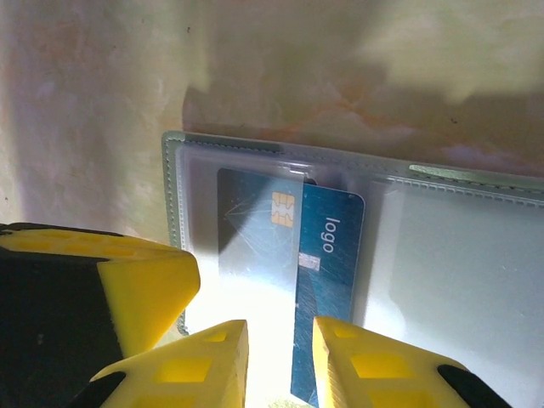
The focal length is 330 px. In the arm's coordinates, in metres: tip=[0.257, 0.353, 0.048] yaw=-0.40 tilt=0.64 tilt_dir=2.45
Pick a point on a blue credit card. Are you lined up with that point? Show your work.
Blue credit card: pixel (331, 223)
Going straight down, the gripper lands at: (322, 295)
Gap right in the image ≈ 0.003 m
Gap up in the image ≈ 0.027 m
Image right, in the arm's axes = (cos(yaw), sin(yaw)) = (cos(-0.40), sin(-0.40)) = (0.921, -0.389)
Image up, in the arm's axes = (-sin(yaw), cos(yaw)) = (0.389, 0.921)
Move = gap right × image right + gap up × image up = 0.003 × (0.921, -0.389) + 0.027 × (0.389, 0.921) = (0.013, 0.024) m
Target = tip + move = (0.257, 0.353) + (0.013, 0.024) = (0.270, 0.377) m
Length of the move = √(0.013² + 0.024²) = 0.027 m
Lined up (within 0.02 m)? 0.027 ≥ 0.02, so no
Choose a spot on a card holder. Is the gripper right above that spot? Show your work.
Card holder: pixel (448, 282)
Going straight down, the gripper lands at: (322, 295)
Gap right in the image ≈ 0.037 m
Gap up in the image ≈ 0.016 m
Image right, in the arm's axes = (cos(yaw), sin(yaw)) = (cos(-0.40), sin(-0.40)) = (0.921, -0.389)
Image up, in the arm's axes = (-sin(yaw), cos(yaw)) = (0.389, 0.921)
Move = gap right × image right + gap up × image up = 0.037 × (0.921, -0.389) + 0.016 × (0.389, 0.921) = (0.040, 0.000) m
Target = tip + move = (0.257, 0.353) + (0.040, 0.000) = (0.297, 0.353) m
Length of the move = √(0.040² + 0.000²) = 0.040 m
Lined up (within 0.02 m)? 0.040 ≥ 0.02, so no
